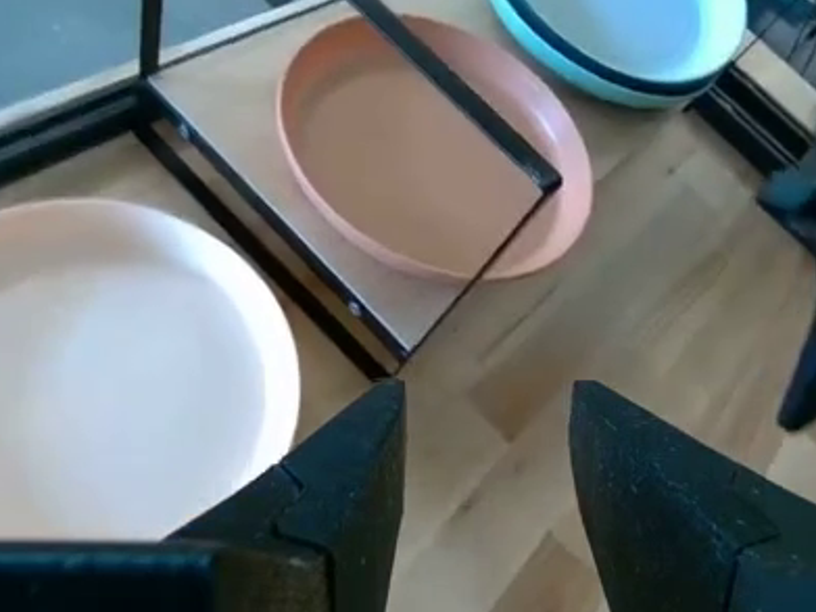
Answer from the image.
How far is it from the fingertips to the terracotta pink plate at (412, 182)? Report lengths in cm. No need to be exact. approx. 29 cm
